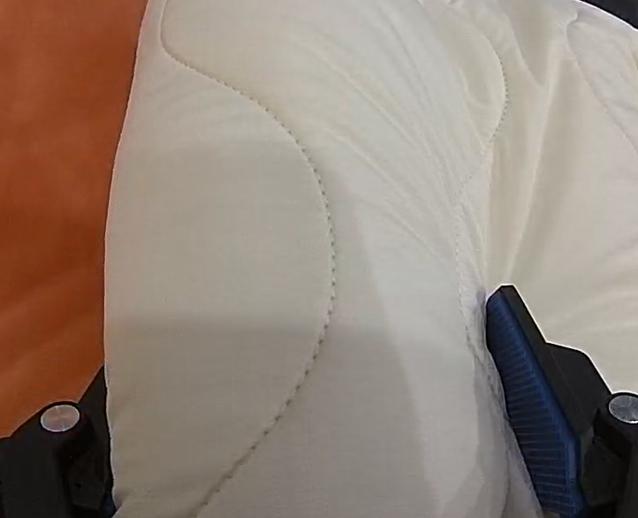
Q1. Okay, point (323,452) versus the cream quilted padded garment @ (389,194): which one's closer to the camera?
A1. Point (323,452)

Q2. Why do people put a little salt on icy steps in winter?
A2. Salt lowers the freezing point of water, which helps the ice melt.

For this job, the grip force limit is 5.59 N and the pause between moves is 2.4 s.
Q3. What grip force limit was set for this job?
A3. 5.59 N

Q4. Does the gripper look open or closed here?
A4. The gripper is open, with its fingers apart.

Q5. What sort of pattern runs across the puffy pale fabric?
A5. Curved, wavy stitching

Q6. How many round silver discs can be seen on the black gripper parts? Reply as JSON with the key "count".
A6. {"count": 2}

